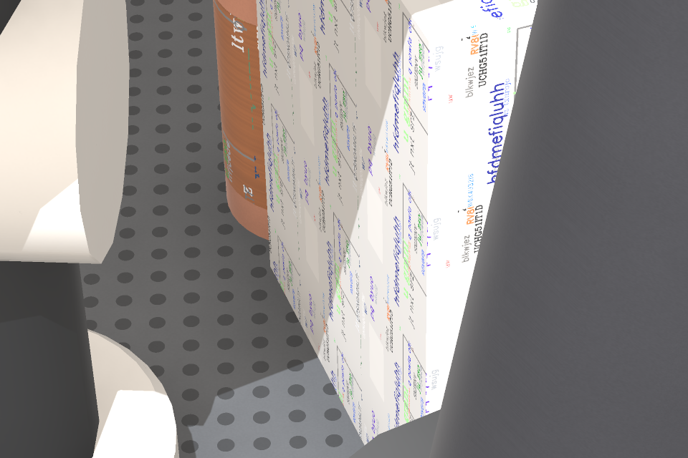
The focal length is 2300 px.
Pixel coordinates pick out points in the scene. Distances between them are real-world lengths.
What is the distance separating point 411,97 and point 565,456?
8.58 inches

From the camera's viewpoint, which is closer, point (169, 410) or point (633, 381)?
point (633, 381)

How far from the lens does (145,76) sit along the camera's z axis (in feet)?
3.015

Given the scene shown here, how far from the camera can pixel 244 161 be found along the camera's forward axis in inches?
32.54

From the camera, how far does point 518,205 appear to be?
0.408 m

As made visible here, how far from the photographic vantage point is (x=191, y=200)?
2.828ft

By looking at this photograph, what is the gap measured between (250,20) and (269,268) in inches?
3.97

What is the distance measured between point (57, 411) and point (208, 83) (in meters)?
0.256

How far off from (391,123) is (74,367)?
12.6 centimetres

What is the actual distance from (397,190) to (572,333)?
0.254 m

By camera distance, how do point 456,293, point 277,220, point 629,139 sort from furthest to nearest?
1. point 277,220
2. point 456,293
3. point 629,139

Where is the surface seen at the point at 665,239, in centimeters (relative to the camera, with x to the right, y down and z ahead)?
(5.4, 0.2, 38.4)

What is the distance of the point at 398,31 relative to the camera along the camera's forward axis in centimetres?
61.5

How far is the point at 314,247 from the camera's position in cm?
76.3

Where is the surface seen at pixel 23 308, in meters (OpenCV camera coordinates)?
(-0.091, 0.023, 0.653)

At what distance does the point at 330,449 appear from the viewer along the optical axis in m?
0.766

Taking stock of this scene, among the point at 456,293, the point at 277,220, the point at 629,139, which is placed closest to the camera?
the point at 629,139

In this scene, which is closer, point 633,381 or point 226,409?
point 633,381

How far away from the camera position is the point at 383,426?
0.736 meters

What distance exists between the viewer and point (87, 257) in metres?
0.623

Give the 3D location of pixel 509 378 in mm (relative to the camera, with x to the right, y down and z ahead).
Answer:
(30, 27, 421)

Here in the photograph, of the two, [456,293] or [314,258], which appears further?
[314,258]

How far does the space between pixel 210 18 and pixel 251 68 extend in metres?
0.158
